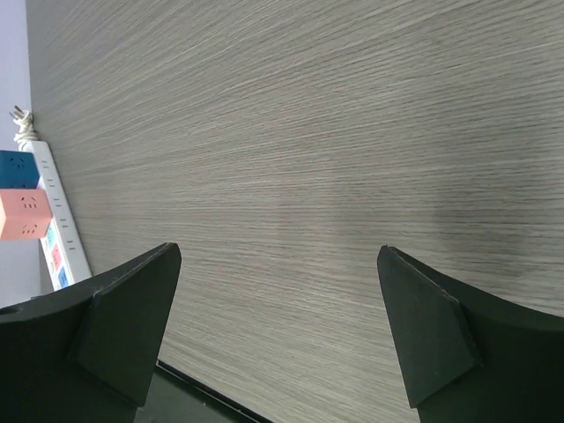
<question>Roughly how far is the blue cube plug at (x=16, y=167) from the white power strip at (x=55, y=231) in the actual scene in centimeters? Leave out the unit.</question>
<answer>12.7</answer>
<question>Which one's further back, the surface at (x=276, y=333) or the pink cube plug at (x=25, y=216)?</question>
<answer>pink cube plug at (x=25, y=216)</answer>
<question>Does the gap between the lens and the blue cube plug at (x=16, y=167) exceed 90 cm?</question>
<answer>no</answer>
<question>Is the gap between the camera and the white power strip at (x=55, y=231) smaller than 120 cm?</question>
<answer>yes</answer>
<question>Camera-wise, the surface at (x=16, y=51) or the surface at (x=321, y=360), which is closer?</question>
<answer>surface at (x=321, y=360)</answer>
